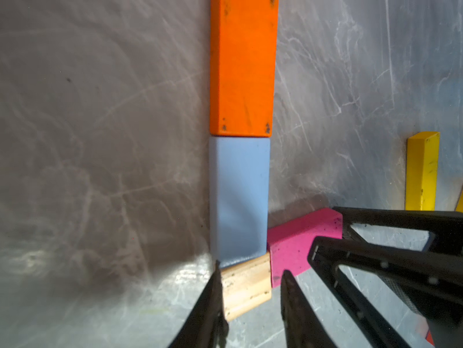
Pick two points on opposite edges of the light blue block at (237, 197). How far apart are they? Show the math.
Physical size ~ 6.0 cm
Opposite edges: (236, 263), (239, 137)
Apparent size = sqrt((239 - 236)**2 + (263 - 137)**2) = 126 px
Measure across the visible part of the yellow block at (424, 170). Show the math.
Physical size ~ 3.1 cm
Opposite edges: (406, 170), (437, 171)
Apparent size = sqrt((437 - 406)**2 + (171 - 170)**2) = 31 px
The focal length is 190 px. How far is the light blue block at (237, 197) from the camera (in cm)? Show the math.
Distance = focal length * physical size / apparent size = 190 * 6.0 / 126 = 9.0 cm
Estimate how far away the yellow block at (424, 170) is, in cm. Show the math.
Distance = focal length * physical size / apparent size = 190 * 3.1 / 31 = 19.0 cm
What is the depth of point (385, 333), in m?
0.084
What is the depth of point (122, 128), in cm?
8.1
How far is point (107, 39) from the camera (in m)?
0.074
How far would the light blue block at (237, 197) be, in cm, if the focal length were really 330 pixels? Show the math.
Distance = focal length * physical size / apparent size = 330 * 6.0 / 126 = 15.7 cm
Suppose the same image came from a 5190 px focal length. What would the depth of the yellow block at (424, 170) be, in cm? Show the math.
Distance = focal length * physical size / apparent size = 5190 * 3.1 / 31 = 519.0 cm
